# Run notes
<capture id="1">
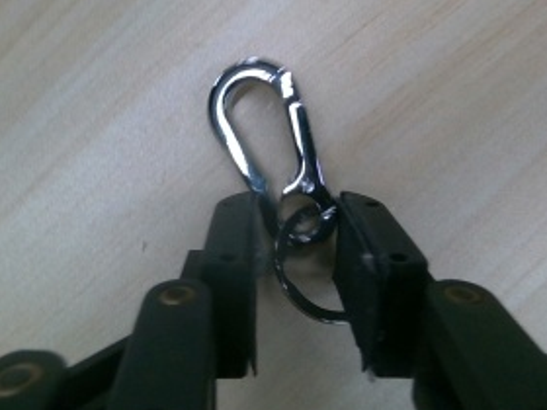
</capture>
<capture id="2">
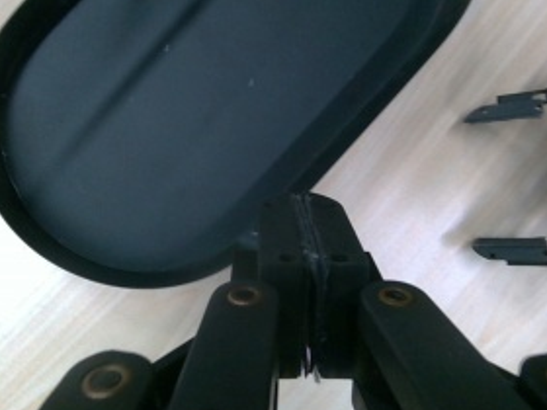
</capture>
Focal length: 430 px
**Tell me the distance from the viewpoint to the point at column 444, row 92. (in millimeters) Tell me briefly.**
Estimated at 265 millimeters.

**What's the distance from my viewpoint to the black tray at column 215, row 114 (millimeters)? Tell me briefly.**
It's roughly 232 millimeters from the lens.

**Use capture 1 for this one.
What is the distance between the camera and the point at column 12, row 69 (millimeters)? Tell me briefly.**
Its depth is about 104 millimeters.

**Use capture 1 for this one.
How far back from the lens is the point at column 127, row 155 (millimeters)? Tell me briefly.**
It's 108 millimeters away.

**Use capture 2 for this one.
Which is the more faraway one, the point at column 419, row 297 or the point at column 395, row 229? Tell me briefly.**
The point at column 395, row 229 lies farther out.

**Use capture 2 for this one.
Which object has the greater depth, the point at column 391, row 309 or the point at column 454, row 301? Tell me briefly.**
Probably the point at column 454, row 301.

